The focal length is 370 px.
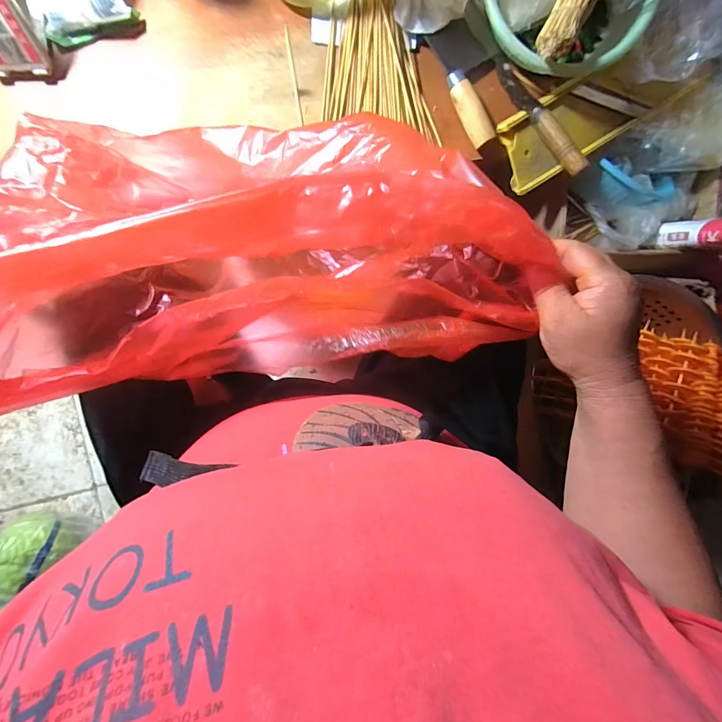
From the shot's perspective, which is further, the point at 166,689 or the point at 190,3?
the point at 190,3

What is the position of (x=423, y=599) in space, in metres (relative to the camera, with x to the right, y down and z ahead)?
(0.024, 0.093, 0.144)

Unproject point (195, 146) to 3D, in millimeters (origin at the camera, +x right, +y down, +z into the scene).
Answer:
(-167, -217, 372)

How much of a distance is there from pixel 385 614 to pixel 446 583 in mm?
27

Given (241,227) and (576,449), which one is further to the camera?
(576,449)

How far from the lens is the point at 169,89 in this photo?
1.538 feet

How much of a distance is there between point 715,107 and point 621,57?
188 mm

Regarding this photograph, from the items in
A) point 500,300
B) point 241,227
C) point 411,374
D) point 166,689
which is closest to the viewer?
point 166,689

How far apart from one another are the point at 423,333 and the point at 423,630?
0.210 metres

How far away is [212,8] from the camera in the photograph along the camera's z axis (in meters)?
0.471

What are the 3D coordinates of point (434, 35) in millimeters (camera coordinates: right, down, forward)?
(96, -426, 482)

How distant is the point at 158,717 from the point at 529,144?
2.099ft

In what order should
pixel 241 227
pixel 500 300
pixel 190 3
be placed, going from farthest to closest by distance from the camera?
pixel 190 3
pixel 500 300
pixel 241 227

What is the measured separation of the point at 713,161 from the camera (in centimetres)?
56.7

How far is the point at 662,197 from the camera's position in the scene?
23.21 inches

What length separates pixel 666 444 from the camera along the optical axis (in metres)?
0.504

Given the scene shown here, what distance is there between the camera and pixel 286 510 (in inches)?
6.85

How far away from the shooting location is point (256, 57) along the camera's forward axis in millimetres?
475

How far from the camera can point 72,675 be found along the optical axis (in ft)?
0.438

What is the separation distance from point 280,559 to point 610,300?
0.268 meters

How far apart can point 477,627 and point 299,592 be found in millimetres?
69

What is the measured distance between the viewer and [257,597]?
14.4 cm

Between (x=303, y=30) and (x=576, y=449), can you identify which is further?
(x=303, y=30)
